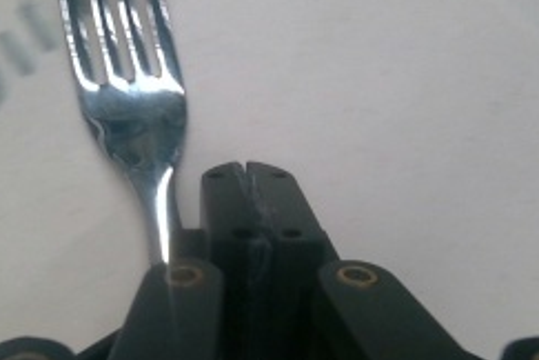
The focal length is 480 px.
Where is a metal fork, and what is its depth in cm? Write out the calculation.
Location: (129, 90)
Endpoints: (91, 127), (185, 108)
Apparent size = √((185 − 91)² + (127 − 108)²) = 96 px
True size ≈ 2.2 cm
Distance from the camera = focal length × true size / apparent size = 480 × 2.2 / 96 = 11.0 cm
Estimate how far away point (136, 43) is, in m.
0.112
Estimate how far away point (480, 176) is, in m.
0.120
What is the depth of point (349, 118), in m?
0.117
